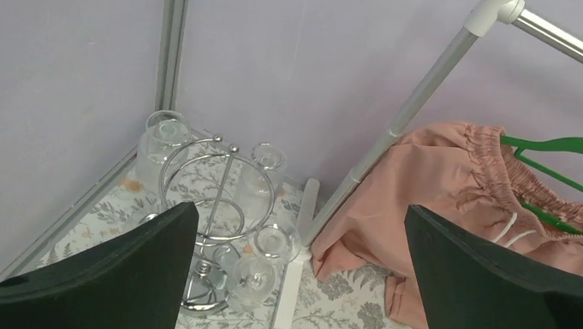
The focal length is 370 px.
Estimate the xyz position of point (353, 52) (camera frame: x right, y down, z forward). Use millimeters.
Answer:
(107, -190, 620)

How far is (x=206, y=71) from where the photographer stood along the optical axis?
0.752 metres

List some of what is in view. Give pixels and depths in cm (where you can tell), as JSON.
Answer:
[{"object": "shiny chrome wire stand", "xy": [216, 238]}, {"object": "green plastic hanger", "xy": [577, 161]}, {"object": "white-posted rail", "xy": [422, 85], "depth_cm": 41.8}, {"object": "bare aluminium frame post", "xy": [173, 33], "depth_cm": 69.5}]

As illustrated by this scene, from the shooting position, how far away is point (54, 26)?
44.5cm

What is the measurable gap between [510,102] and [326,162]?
37.7 centimetres

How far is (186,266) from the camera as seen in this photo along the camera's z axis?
0.138 metres

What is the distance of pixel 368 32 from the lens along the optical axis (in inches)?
23.24

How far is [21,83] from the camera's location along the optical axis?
43.8 centimetres

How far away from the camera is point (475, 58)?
0.545 metres

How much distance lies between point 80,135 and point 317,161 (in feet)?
1.484

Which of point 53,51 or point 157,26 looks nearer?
point 53,51

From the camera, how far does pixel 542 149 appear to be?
0.437m

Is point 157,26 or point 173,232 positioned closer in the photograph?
point 173,232

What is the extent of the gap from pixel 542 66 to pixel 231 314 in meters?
0.621

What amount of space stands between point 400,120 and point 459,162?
0.096 m

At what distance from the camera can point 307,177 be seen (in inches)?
33.68

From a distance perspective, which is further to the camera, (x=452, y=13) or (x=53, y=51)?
(x=452, y=13)

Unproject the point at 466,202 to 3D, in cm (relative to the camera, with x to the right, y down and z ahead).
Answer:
(24.8, 5.3, 50.5)
